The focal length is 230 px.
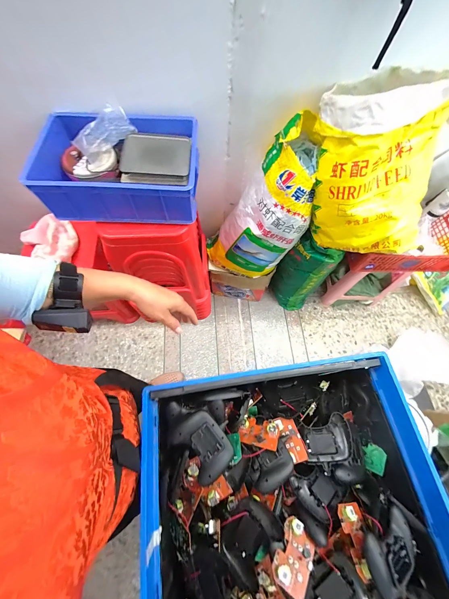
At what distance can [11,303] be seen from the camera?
309 mm

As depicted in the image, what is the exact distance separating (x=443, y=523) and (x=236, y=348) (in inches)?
39.19

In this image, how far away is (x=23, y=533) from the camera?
158 millimetres

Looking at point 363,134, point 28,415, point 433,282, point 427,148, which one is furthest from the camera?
point 433,282

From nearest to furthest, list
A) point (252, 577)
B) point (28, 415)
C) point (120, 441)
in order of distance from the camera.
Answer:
point (28, 415) < point (120, 441) < point (252, 577)

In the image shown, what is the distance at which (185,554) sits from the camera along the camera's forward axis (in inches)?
17.36

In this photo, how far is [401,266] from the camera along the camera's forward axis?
102.9 cm

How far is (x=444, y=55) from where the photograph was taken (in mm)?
686

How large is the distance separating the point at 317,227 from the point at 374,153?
27.8cm

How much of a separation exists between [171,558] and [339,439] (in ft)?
1.394

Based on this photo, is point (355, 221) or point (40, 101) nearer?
point (355, 221)

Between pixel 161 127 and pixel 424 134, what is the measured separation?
762 mm

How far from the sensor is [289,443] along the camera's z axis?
0.514 metres

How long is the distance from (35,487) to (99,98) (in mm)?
1128

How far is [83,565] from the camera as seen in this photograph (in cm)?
19.5

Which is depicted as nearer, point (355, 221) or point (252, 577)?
point (252, 577)

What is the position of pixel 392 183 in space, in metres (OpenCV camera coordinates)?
(0.508, -0.352, 0.702)

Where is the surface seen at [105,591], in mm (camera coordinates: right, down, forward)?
(-496, 1220, 970)

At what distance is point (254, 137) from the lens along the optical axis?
0.846m

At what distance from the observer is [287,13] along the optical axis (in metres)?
0.562

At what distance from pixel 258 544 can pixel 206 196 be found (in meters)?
1.123

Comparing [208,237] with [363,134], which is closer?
[363,134]

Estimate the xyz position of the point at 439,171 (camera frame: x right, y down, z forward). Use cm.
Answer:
(94.9, -56.6, 102.3)
